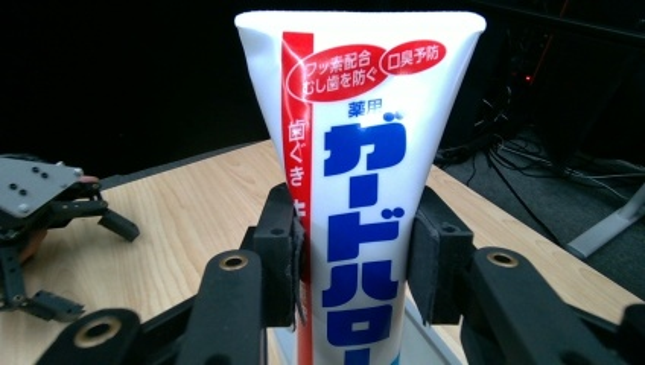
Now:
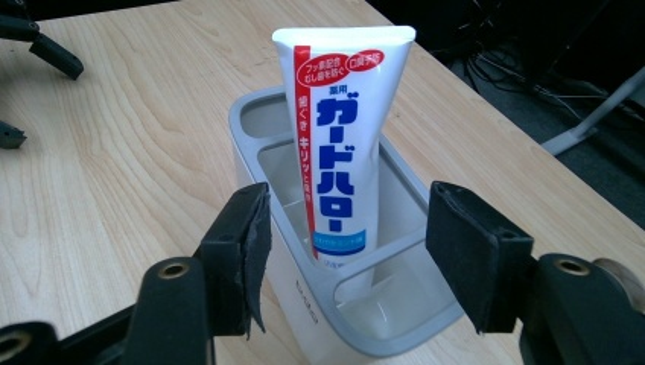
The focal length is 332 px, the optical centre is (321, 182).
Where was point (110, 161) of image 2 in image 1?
hidden
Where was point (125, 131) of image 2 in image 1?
[171, 292]
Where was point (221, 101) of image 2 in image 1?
hidden
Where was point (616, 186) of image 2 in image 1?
out of view
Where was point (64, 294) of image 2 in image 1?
out of view
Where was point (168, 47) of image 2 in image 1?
[211, 201]
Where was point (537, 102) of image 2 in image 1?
[572, 185]
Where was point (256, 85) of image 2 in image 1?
hidden
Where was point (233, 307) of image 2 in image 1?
on the gripper
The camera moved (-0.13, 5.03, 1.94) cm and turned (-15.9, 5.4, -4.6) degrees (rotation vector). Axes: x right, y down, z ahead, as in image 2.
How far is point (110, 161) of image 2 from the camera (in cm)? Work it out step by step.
In image 1: hidden, so can't triangulate
Estimated depth: about 27.9 cm
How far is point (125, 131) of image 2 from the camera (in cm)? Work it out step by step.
In image 1: (171, 292)
Lens distortion: small
Without the rotation = (171, 292) rotated by (15.9, -5.4, 4.6) degrees = (135, 186)
Disparity in y = 186 - 131 = 55 px
Pixels from centre = 186 - 182 = 4 px
Depth = (focal length * move down - pixels from centre * move ahead) / disparity = (332 * 5.03 - 4 * 1.94) / 55 = (1669.96 - 7.76) / 55 = 1662.2 / 55 = 30.2 cm
